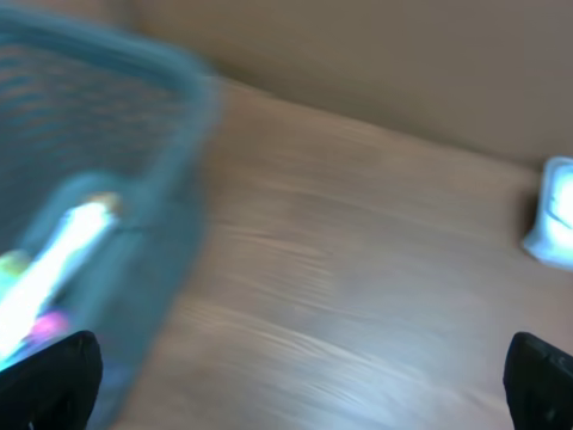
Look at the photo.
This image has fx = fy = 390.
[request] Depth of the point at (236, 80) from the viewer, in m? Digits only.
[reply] 0.730
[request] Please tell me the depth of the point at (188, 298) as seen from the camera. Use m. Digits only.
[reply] 0.533
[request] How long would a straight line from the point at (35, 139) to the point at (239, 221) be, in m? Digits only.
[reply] 0.281
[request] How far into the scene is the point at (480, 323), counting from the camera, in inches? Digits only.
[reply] 20.6
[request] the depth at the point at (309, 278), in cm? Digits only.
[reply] 54.8
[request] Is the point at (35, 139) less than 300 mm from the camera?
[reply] no
